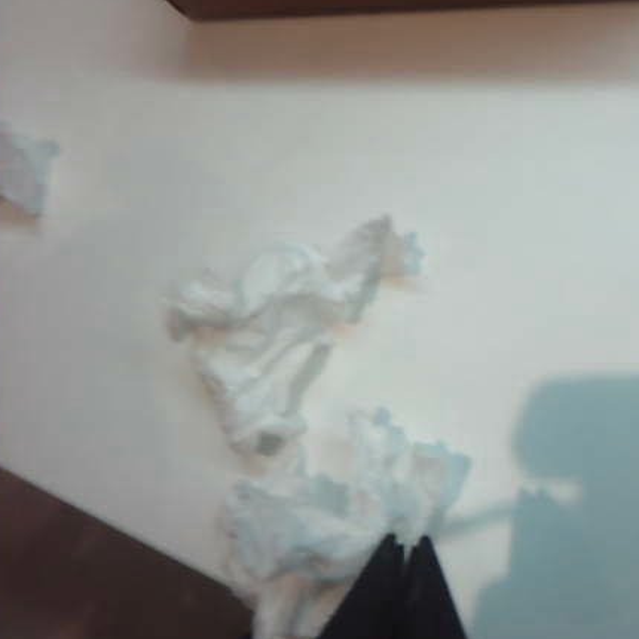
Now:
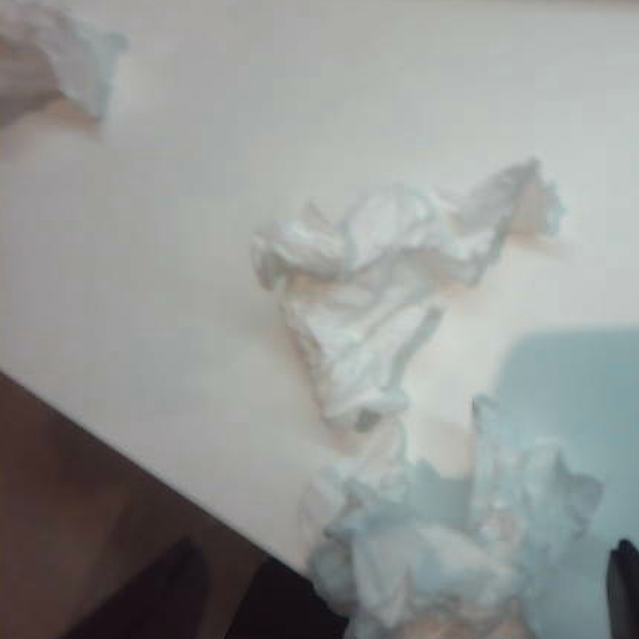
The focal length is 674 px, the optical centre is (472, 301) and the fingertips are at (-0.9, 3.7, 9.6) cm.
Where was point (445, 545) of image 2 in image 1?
[312, 520]
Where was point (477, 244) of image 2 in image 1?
[349, 287]
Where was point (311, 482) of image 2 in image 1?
[224, 501]
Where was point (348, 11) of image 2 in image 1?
[240, 107]
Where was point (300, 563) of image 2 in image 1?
[218, 571]
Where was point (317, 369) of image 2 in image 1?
[222, 403]
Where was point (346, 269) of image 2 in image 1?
[238, 317]
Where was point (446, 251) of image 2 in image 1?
[322, 295]
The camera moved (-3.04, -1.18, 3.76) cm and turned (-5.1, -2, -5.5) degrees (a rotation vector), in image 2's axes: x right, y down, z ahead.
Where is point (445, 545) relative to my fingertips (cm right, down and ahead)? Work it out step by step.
In image 1: (312, 520)
Lens distortion: small
Without the rotation = (312, 520) rotated by (5.1, 2, 5.5) degrees = (323, 439)
Parallax in x = 323 - 445 = -122 px
Pixels from centre = 323 - 472 = -149 px
Depth = (focal length × move right - pixels from centre × move ahead) / parallax = (674 × (-3.04) - (-149) × 3.76) / (-122) = (-2048.96 - (-560.24)) / (-122) = -1488.72 / (-122) = 12.2 cm
Right of the camera = (x - centre x) × depth / focal length = (445 - 472) × 12.2 / 674 = -0.5 cm
Down from the camera = (y - centre y) × depth / focal length = (545 - 301) × 12.2 / 674 = 4.4 cm
From the fingertips = (right, down, depth) - fingertips = (-0.5, 4.4, 12.2) - (-0.9, 3.7, 9.6) = (0.4, 0.7, 2.6) cm
Would the fingertips close on that exact spot? no
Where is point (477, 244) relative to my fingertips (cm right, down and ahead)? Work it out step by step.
In image 1: (349, 287)
Lens distortion: small
Without the rotation = (349, 287) rotated by (5.1, 2, 5.5) degrees = (377, 216)
Parallax in x = 377 - 477 = -100 px
Pixels from centre = 377 - 472 = -95 px
Depth = (focal length × move right - pixels from centre × move ahead) / parallax = (674 × (-3.04) - (-95) × 3.76) / (-100) = (-2048.96 - (-357.2)) / (-100) = -1691.76 / (-100) = 16.9 cm
Right of the camera = (x - centre x) × depth / focal length = (477 - 472) × 16.9 / 674 = 0.1 cm
Down from the camera = (y - centre y) × depth / focal length = (244 - 301) × 16.9 / 674 = -1.4 cm
From the fingertips = (right, down, depth) - fingertips = (0.1, -1.4, 16.9) - (-0.9, 3.7, 9.6) = (1.0, -5.1, 7.3) cm
Would the fingertips close on that exact spot? no
